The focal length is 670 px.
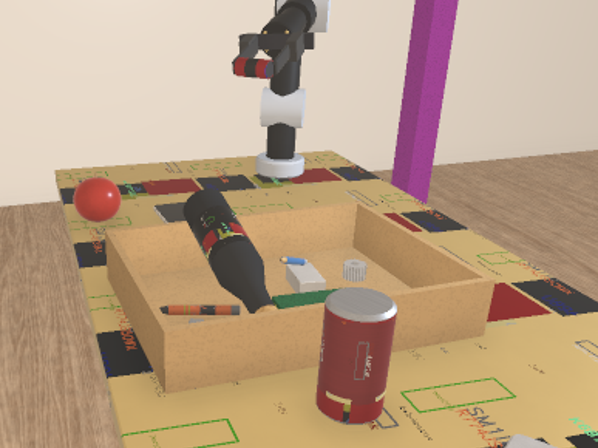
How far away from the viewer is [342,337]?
631mm

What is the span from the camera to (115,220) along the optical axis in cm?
115.4

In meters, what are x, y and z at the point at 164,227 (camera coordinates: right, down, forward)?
(-0.190, 0.006, 0.936)

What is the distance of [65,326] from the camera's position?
256.0cm

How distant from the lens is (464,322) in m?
0.83

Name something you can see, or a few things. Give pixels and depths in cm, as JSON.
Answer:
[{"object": "marker", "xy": [201, 309], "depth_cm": 83.7}, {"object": "battery", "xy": [254, 68], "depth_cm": 95.3}, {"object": "box", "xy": [305, 278], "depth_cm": 91.7}, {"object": "bottle", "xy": [227, 249], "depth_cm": 80.8}]

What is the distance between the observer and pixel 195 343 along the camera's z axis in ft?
2.22

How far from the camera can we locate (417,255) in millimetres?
945

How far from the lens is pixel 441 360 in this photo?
2.607 feet

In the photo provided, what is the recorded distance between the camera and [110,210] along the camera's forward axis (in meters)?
1.12

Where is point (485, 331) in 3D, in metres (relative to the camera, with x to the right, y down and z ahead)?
(0.223, 0.134, 0.869)
